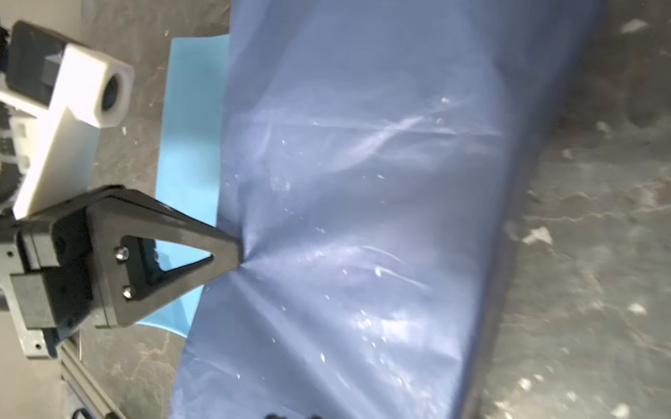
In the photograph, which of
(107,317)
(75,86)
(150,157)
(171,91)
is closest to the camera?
(75,86)

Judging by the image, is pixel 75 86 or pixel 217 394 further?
pixel 217 394

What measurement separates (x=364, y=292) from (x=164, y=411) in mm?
379

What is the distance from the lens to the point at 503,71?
0.129m

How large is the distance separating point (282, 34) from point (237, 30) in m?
0.039

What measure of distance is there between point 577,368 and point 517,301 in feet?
0.122

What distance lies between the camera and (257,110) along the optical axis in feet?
0.591

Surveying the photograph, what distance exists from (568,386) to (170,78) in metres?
0.401

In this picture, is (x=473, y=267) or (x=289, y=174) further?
(x=289, y=174)

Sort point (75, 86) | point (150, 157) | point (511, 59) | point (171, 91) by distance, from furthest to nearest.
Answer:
1. point (150, 157)
2. point (171, 91)
3. point (75, 86)
4. point (511, 59)

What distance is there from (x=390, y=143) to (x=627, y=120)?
0.108 m

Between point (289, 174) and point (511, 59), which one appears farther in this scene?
point (289, 174)

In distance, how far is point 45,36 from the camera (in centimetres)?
14.9

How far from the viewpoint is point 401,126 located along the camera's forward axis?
145 mm

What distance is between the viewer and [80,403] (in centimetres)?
55.3

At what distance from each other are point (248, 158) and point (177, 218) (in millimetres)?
52

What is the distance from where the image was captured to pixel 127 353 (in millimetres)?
445

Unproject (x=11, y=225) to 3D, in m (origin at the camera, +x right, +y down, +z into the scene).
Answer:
(-0.150, 0.007, 0.146)

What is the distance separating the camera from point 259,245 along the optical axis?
7.46 inches

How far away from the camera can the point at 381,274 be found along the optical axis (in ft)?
0.509

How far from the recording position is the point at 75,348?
1.876 ft

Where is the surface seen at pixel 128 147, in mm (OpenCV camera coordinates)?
(-266, -74, 426)

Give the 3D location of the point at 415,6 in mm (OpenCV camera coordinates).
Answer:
(29, -72, 142)
